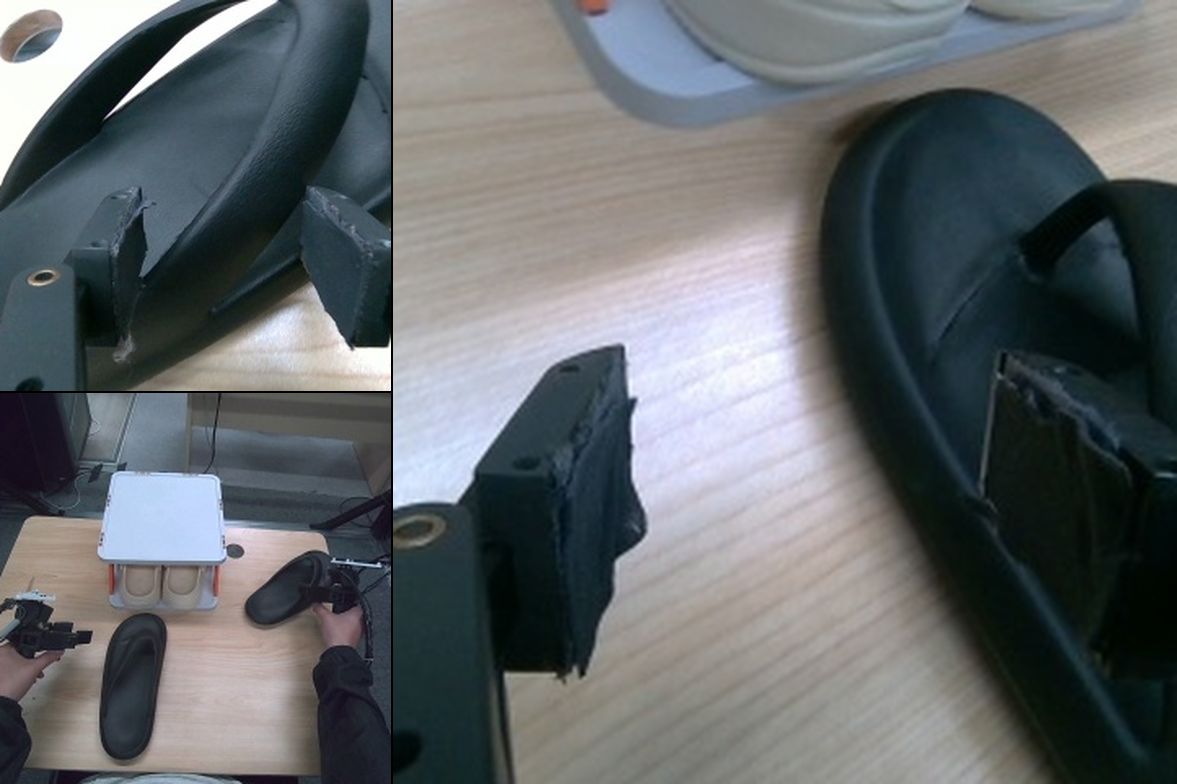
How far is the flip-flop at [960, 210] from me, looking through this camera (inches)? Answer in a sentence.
The flip-flop at [960, 210] sits 7.7 inches from the camera.
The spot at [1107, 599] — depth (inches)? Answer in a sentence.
The spot at [1107, 599] appears at a camera distance of 3.1 inches.
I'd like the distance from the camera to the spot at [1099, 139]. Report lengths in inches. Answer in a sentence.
From the lens, the spot at [1099, 139] is about 10.2 inches away.
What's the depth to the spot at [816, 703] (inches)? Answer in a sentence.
The distance between the lens and the spot at [816, 703] is 6.1 inches.
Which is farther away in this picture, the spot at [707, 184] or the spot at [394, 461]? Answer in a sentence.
Of the pair the spot at [707, 184] and the spot at [394, 461], the one farther out is the spot at [707, 184].
